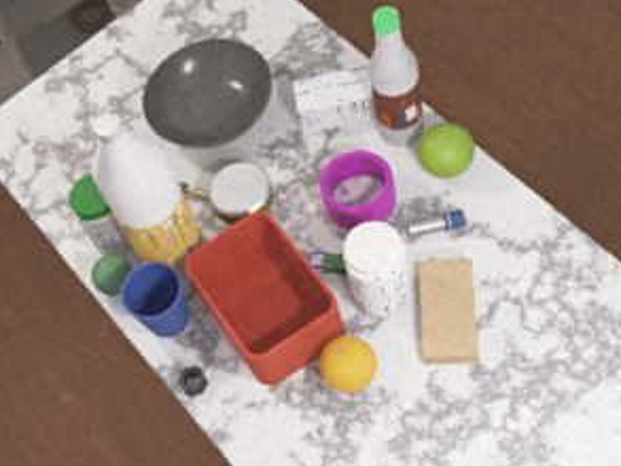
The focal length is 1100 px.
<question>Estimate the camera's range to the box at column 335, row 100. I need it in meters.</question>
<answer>1.50 m</answer>
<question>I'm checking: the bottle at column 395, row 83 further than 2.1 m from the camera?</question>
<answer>no</answer>
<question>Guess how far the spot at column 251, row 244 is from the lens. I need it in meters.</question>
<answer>1.43 m</answer>
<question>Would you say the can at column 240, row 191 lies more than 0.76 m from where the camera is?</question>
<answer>yes</answer>
